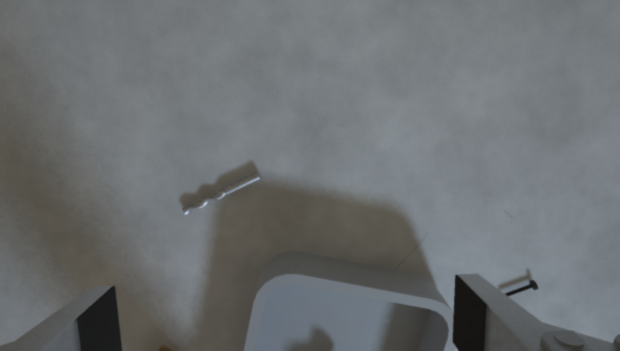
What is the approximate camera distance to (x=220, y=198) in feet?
0.878

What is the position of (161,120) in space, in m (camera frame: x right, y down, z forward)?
(-0.103, -0.038, 0.255)

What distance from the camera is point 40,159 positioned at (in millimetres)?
259

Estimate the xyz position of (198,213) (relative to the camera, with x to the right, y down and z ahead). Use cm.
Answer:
(-8.1, 2.7, 27.0)

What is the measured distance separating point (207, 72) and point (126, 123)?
2.63 inches

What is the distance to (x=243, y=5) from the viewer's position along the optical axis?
0.789 ft

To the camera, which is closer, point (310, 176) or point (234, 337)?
point (310, 176)

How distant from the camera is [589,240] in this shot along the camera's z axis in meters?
0.280

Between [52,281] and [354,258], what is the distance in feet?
0.751

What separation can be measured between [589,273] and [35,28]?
0.433 m

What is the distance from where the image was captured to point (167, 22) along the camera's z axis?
24.2cm

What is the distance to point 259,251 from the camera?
0.277m

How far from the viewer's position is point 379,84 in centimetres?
25.3

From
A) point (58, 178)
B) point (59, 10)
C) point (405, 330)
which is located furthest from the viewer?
point (405, 330)

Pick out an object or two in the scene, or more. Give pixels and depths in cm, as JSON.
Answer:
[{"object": "bolt", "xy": [531, 285], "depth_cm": 28.2}]

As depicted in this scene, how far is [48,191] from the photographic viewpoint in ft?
0.867

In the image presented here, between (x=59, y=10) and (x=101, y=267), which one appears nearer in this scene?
(x=59, y=10)
